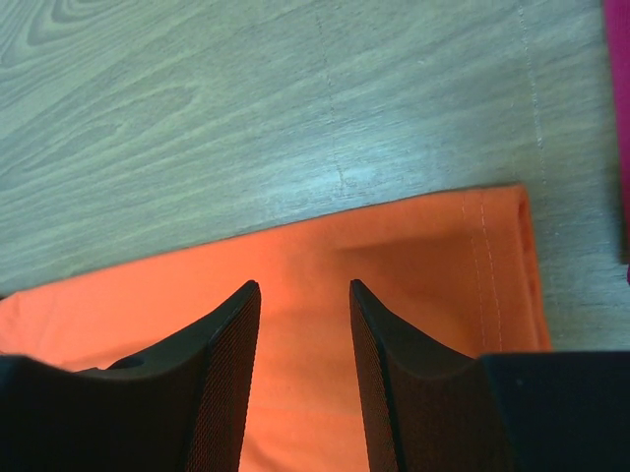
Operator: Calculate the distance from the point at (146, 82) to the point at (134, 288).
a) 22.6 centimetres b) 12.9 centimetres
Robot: b
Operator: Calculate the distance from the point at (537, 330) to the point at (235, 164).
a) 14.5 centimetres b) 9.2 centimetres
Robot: a
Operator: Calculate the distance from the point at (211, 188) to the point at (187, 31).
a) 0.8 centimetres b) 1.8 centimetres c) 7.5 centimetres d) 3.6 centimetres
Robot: c
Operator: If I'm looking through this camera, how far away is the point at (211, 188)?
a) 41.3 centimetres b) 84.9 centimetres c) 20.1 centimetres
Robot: c
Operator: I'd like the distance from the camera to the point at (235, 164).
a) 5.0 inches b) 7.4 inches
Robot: b
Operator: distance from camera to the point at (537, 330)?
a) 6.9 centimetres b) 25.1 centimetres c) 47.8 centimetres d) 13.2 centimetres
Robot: d
